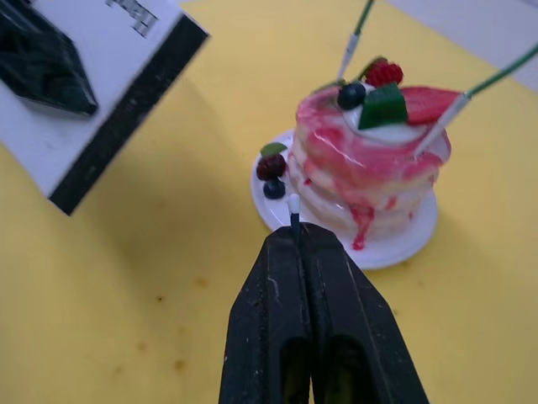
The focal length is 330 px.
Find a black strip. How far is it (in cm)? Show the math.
Location: (127, 126)
Endpoints: (59, 207), (196, 25)
Span in pixels = sqrt((196 - 59)**2 + (207 - 25)**2) = 228 px
Real span ~ 7.9 cm
Distance = focal length * real span / span in pixels = 330 * 7.9 / 228 = 11.4 cm
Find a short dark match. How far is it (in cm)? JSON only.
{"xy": [293, 208], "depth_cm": 10.9}
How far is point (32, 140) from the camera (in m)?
0.121
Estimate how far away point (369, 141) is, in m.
0.154
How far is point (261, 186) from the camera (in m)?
0.207
